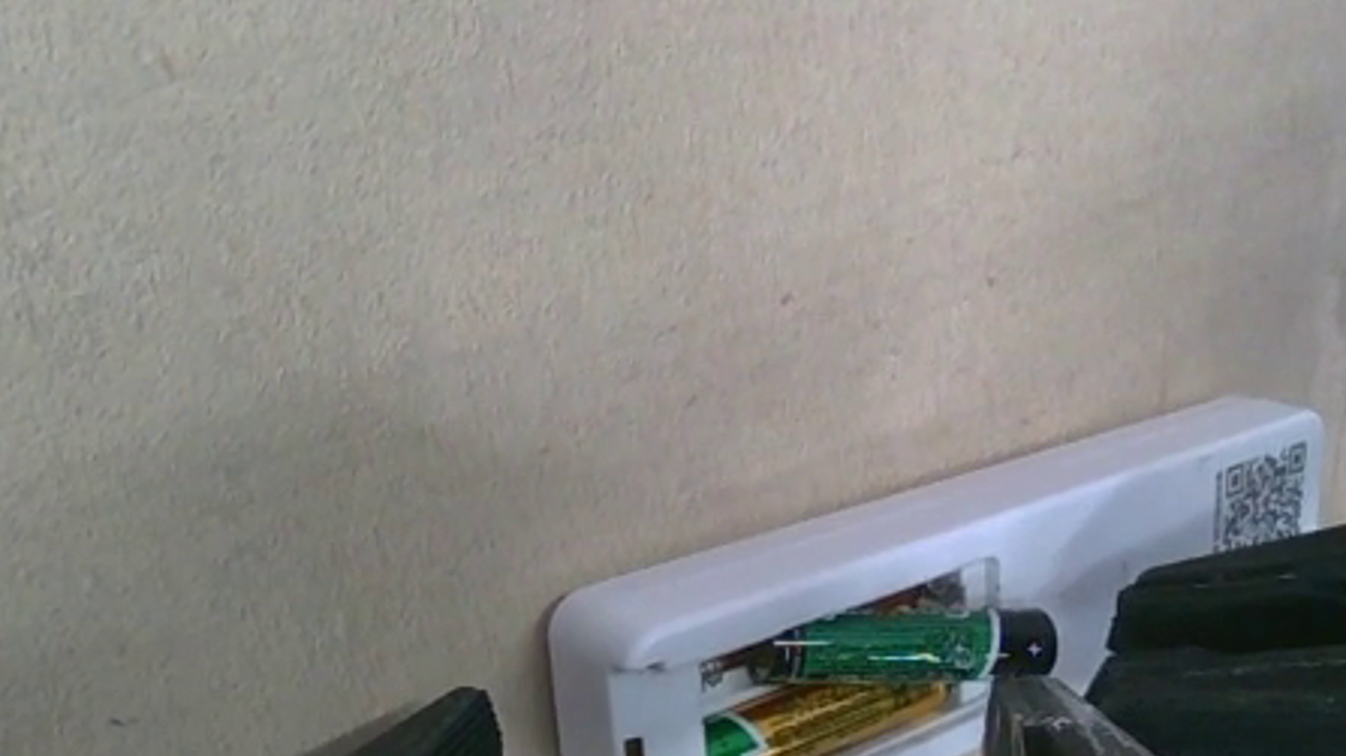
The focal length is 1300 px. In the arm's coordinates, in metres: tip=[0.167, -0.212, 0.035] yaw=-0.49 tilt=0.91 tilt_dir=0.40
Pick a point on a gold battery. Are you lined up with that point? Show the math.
Gold battery: at (829, 727)
Where the gripper would land if lowered straight down: (710, 678)
Gap right in the picture ~ 0.020 m
Gap up in the picture ~ -0.012 m
Picture right, in the arm's axes = (cos(yaw), sin(yaw)) = (cos(-0.49), sin(-0.49)) = (0.882, -0.471)
Picture up, in the arm's axes = (-sin(yaw), cos(yaw)) = (0.471, 0.882)
Move = gap right * picture right + gap up * picture up = 0.020 * (0.882, -0.471) + (-0.012) * (0.471, 0.882) = (0.012, -0.020) m
New position = tip + move = (0.167, -0.212) + (0.012, -0.020) = (0.179, -0.232) m
Length of the move = sqrt(0.012**2 + (-0.020)**2) = 0.023 m
Lined up (within 0.02 m)? 0.023 >= 0.02, so no
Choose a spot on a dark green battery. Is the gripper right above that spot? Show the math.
Dark green battery: at (895, 643)
Where the gripper would land if lowered straight down: (710, 678)
Gap right in the picture ~ 0.026 m
Gap up in the picture ~ -0.001 m
Picture right, in the arm's axes = (cos(yaw), sin(yaw)) = (cos(-0.49), sin(-0.49)) = (0.882, -0.471)
Picture up, in the arm's axes = (-sin(yaw), cos(yaw)) = (0.471, 0.882)
Move = gap right * picture right + gap up * picture up = 0.026 * (0.882, -0.471) + (-0.001) * (0.471, 0.882) = (0.022, -0.013) m
New position = tip + move = (0.167, -0.212) + (0.022, -0.013) = (0.189, -0.225) m
Length of the move = sqrt(0.022**2 + (-0.013)**2) = 0.026 m
Lined up (within 0.02 m)? 0.026 >= 0.02, so no
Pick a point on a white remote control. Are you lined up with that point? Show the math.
White remote control: at (1169, 477)
Where the gripper would land if lowered straight down: (710, 678)
Gap right in the picture ~ 0.089 m
Gap up in the picture ~ 0.014 m
Picture right, in the arm's axes = (cos(yaw), sin(yaw)) = (cos(-0.49), sin(-0.49)) = (0.882, -0.471)
Picture up, in the arm's axes = (-sin(yaw), cos(yaw)) = (0.471, 0.882)
Move = gap right * picture right + gap up * picture up = 0.089 * (0.882, -0.471) + 0.014 * (0.471, 0.882) = (0.085, -0.030) m
New position = tip + move = (0.167, -0.212) + (0.085, -0.030) = (0.252, -0.242) m
Length of the move = sqrt(0.085**2 + (-0.030)**2) = 0.090 m
Lined up (within 0.02 m)? 0.090 >= 0.02, so no
